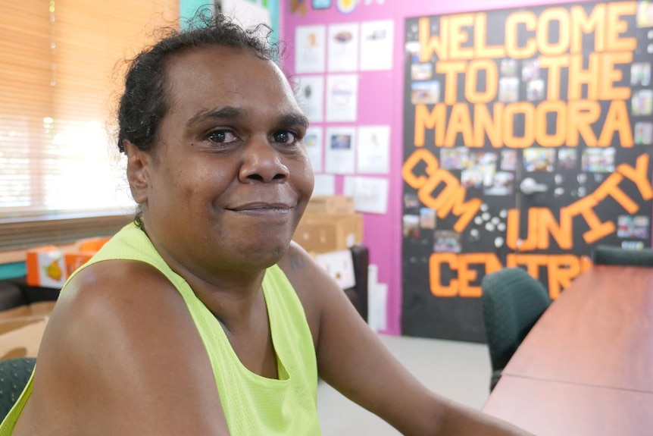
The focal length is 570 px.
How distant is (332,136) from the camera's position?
15.2ft

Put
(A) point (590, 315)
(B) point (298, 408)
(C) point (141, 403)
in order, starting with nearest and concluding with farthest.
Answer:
(C) point (141, 403) < (B) point (298, 408) < (A) point (590, 315)

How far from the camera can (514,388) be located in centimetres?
126

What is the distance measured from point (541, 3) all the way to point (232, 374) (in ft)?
13.0

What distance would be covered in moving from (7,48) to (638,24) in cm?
378

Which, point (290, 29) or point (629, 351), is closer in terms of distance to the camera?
point (629, 351)

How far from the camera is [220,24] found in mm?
981

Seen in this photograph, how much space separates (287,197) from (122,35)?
2.89 m

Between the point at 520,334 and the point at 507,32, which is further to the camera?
the point at 507,32

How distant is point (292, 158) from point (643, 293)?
6.26 ft

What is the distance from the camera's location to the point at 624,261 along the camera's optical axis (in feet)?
10.0

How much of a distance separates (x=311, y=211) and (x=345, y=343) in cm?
306

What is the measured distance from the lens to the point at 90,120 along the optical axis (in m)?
3.20

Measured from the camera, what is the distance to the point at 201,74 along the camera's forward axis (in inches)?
34.2

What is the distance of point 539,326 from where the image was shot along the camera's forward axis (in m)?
1.78

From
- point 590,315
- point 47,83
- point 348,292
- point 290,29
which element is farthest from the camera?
point 290,29

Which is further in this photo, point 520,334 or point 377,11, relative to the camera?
point 377,11

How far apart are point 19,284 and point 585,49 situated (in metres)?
3.75

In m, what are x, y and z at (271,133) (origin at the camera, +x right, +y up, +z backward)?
(-0.09, 0.13, -0.91)

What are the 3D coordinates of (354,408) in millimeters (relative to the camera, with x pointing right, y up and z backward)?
(153, -1023, -3076)

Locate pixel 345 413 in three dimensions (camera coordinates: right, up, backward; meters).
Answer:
(0.10, -1.02, -2.99)

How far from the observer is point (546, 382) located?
1302mm

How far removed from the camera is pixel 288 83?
38.9 inches
